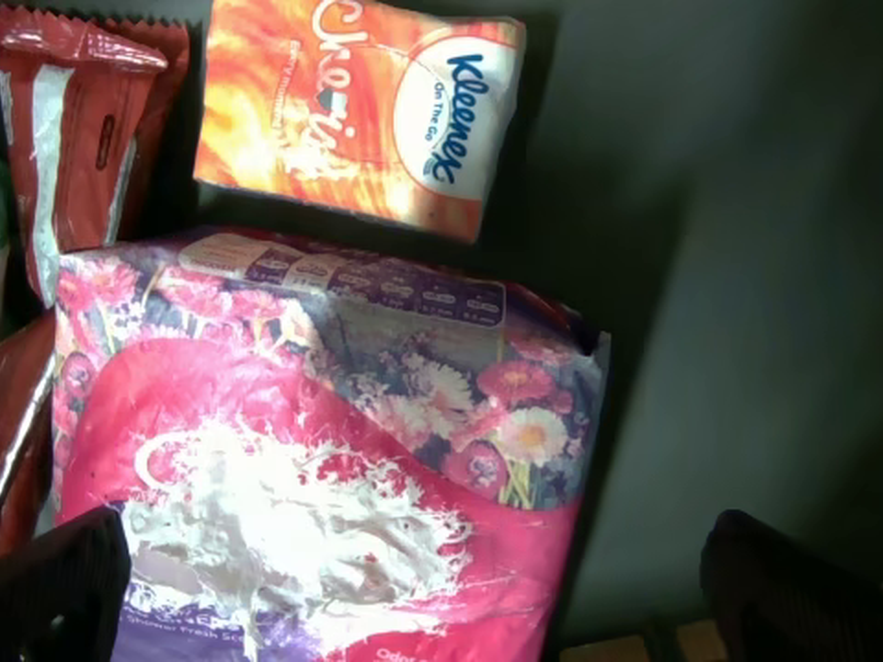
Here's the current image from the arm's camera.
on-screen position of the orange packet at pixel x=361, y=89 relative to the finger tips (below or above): above
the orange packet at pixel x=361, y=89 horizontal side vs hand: left
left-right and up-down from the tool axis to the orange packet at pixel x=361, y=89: 11 mm to the left; 62 mm up
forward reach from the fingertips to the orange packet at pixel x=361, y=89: 78 mm
